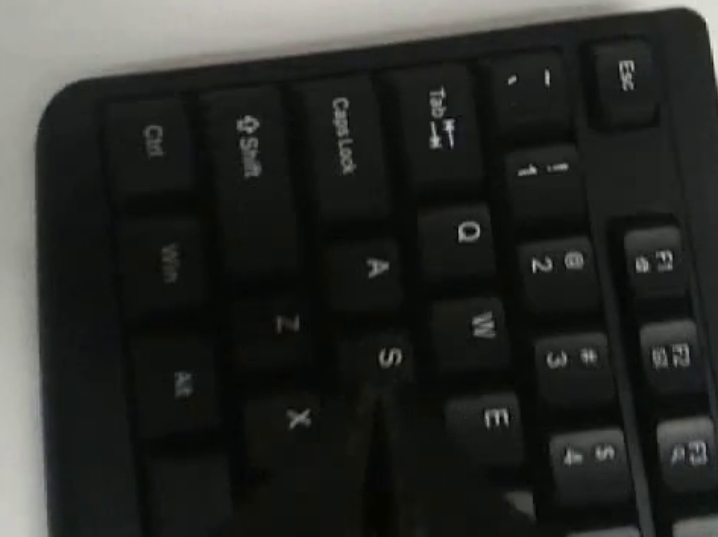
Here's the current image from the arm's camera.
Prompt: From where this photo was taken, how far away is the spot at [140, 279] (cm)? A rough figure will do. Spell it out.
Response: Fifteen centimetres.

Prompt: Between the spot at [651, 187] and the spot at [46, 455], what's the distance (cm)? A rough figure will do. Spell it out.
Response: Thirteen centimetres.

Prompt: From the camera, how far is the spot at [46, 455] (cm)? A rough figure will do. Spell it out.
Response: Fifteen centimetres.

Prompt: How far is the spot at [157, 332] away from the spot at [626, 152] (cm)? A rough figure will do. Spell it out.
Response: Ten centimetres.

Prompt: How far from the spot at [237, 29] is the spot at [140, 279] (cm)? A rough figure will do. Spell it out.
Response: Six centimetres.

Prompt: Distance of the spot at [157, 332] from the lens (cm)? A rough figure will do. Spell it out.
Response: Fifteen centimetres.

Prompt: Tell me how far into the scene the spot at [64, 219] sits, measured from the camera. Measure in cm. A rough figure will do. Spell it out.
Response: Fifteen centimetres.

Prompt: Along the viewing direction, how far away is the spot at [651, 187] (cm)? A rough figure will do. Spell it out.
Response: Fifteen centimetres.

